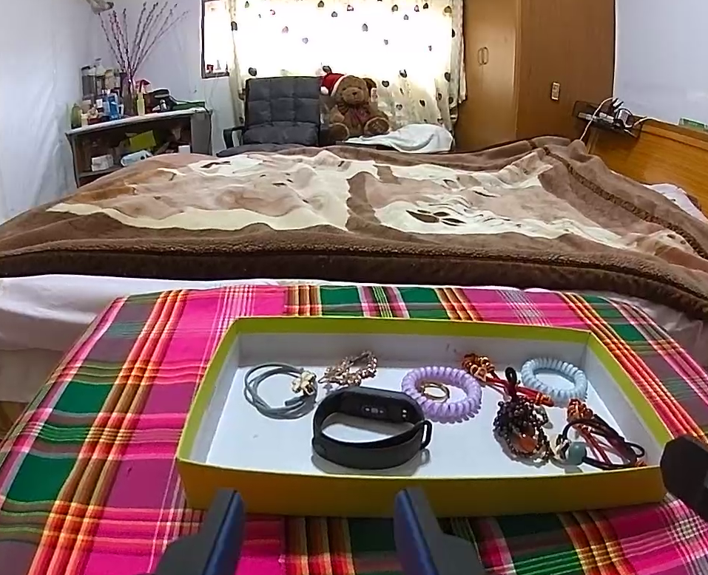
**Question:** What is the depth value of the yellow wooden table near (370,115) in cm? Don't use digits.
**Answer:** not visible

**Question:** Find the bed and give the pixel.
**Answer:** (361,223)

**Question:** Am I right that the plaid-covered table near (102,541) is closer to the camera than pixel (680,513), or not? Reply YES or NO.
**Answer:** YES

